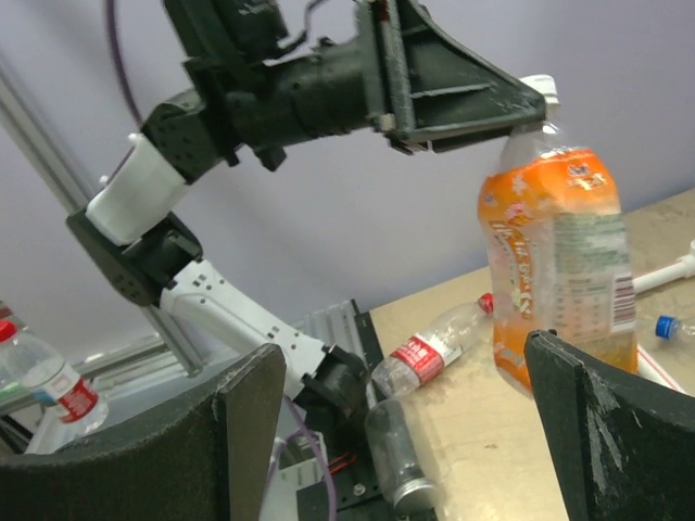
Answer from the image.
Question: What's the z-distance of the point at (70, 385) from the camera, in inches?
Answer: 30.7in

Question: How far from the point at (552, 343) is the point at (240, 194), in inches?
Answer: 25.9in

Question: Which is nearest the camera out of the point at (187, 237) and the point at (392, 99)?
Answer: The point at (392, 99)

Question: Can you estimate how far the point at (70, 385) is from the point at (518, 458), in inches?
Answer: 26.9in

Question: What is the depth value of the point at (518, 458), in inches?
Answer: 22.8in

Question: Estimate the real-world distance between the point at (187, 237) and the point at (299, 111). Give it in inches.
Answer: 11.1in

